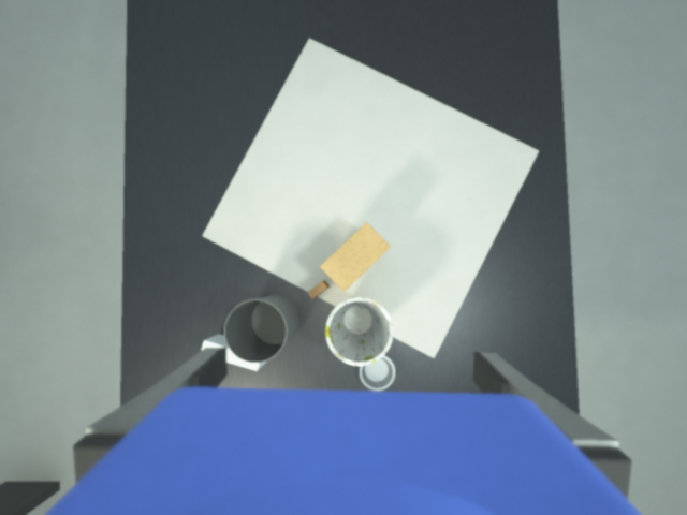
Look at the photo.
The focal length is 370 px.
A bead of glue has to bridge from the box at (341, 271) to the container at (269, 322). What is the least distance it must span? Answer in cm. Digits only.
8
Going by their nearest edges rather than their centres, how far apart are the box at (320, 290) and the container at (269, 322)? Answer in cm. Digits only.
4
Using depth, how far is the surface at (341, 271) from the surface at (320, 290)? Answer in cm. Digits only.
7
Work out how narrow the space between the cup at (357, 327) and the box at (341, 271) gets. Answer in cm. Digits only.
1
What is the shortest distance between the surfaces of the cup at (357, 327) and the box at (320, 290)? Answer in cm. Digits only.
3
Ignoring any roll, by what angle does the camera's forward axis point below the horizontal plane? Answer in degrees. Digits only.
87
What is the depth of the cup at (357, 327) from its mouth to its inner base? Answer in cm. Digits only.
13
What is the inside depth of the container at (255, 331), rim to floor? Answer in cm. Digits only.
13
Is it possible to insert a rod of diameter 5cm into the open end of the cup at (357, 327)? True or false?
True
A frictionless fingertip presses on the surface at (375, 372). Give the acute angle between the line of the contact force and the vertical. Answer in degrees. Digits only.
0
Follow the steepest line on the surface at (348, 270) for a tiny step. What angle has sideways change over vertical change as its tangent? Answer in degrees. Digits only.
90
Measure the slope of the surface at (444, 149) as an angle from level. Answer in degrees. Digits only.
0
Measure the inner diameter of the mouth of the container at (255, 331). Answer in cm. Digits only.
8
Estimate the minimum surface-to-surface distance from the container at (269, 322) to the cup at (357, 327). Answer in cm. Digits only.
5
